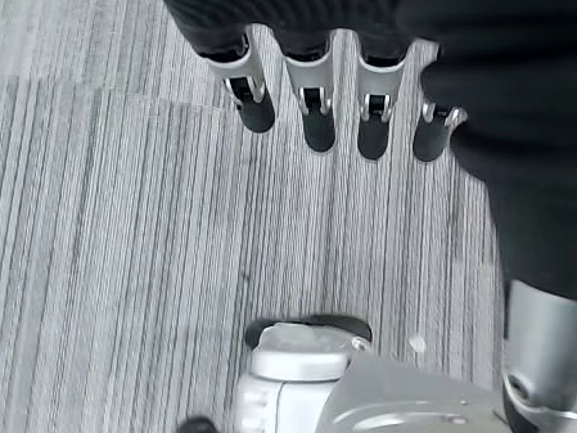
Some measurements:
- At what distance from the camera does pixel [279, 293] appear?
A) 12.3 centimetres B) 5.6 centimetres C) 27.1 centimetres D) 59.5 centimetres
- D)
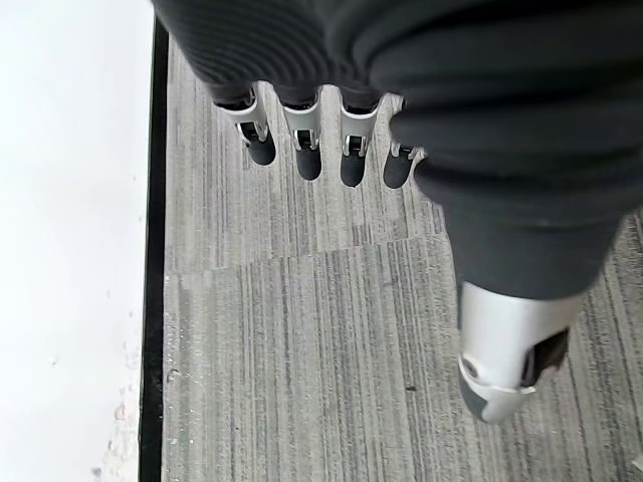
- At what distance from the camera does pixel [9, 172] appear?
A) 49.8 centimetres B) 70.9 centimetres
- A)
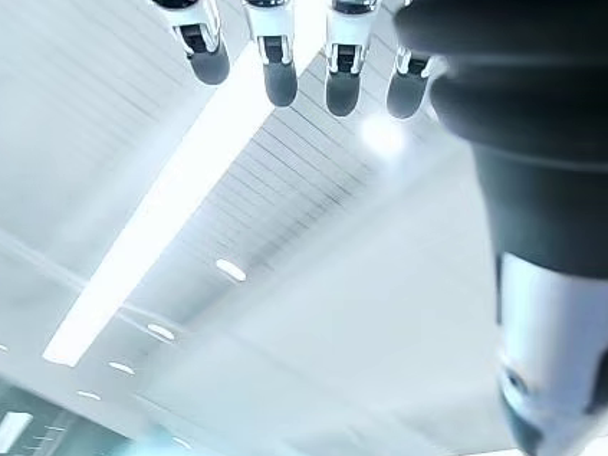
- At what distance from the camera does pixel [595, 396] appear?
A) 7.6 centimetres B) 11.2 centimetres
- A)
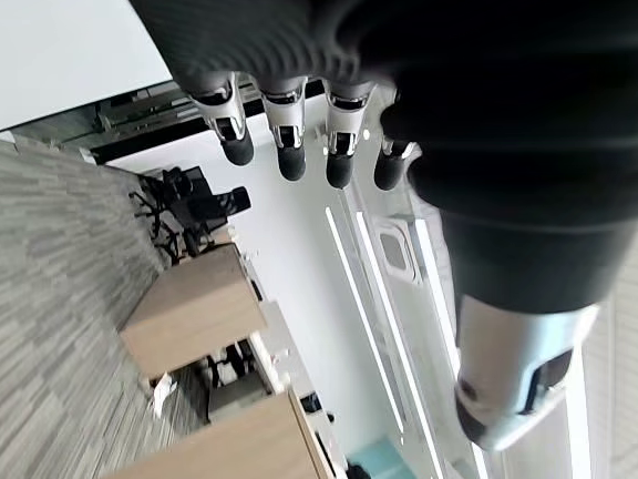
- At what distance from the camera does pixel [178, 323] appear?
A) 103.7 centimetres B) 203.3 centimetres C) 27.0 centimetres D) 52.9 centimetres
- B)
